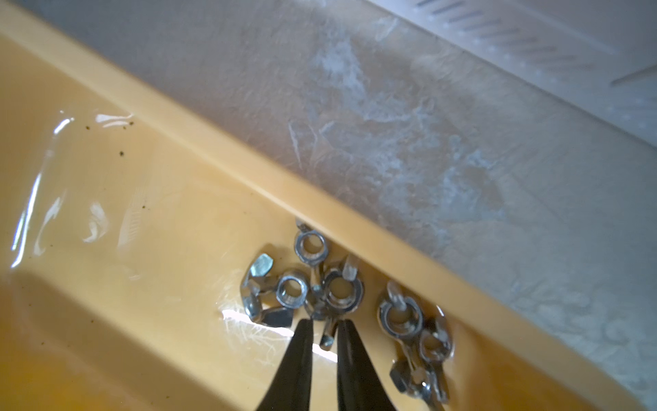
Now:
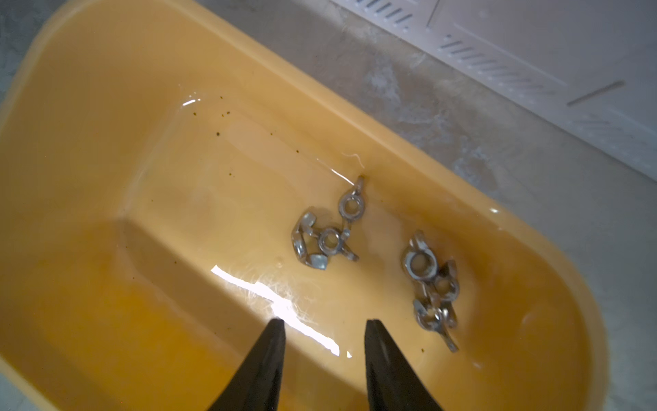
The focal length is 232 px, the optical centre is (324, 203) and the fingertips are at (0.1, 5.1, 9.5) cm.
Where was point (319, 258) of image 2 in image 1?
[278, 314]
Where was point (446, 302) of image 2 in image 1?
[434, 363]
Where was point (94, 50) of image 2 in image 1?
out of view
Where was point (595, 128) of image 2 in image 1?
[648, 117]
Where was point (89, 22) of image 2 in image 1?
out of view
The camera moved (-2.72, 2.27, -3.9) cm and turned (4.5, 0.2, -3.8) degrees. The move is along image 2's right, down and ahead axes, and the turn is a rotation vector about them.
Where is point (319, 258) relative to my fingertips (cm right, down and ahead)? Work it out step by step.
In image 1: (278, 314)
Lens distortion: small
Corrected for the turn = (278, 314) rotated by (-4.5, -0.2, 3.8) degrees = (267, 334)
Parallax in y = 334 - 258 = 76 px
Pixels from centre = 334 - 203 = 131 px
Depth = (focal length · move down - pixels from centre · move ahead) / parallax = (232 · 2.27 - 131 · (-3.9)) / 76 = (526.64 - (-510.9)) / 76 = 1037.54 / 76 = 13.7 cm
Right of the camera ≈ -0.3 cm
Down from the camera ≈ 3.0 cm
Offset = (right, down, depth) - fingertips = (-0.3, 3.0, 13.7) - (0.1, 5.1, 9.5) = (-0.4, -2.1, 4.2) cm
Is that point where the fingertips would close? no
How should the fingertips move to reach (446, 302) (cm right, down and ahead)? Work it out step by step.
In image 1: (434, 363)
Lens distortion: small
Corrected for the turn = (434, 363) rotated by (-4.5, -0.2, 3.8) degrees = (428, 399)
Parallax in y = 399 - 302 = 97 px
Pixels from centre = 399 - 203 = 196 px
Depth = (focal length · move down - pixels from centre · move ahead) / parallax = (232 · 2.27 - 196 · (-3.9)) / 97 = (526.64 - (-764.4)) / 97 = 1291.04 / 97 = 13.3 cm
Right of the camera ≈ 7.0 cm
Down from the camera ≈ 5.3 cm
Offset = (right, down, depth) - fingertips = (7.0, 5.3, 13.3) - (0.1, 5.1, 9.5) = (6.9, 0.2, 3.8) cm
Is that point where the fingertips would close? no
